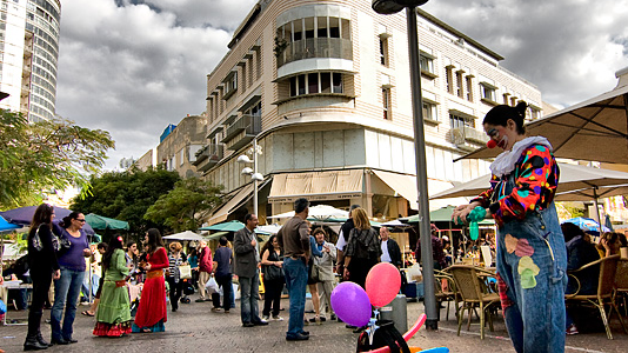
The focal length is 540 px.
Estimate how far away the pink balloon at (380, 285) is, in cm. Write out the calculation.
Opposite edges: (382, 262), (382, 307)
Real span ≈ 34.3 cm
Span in the image = 307 − 262 = 45 px
Depth = focal length × real span ÷ span in the image = 540 × 34.3 ÷ 45 = 411.6 cm
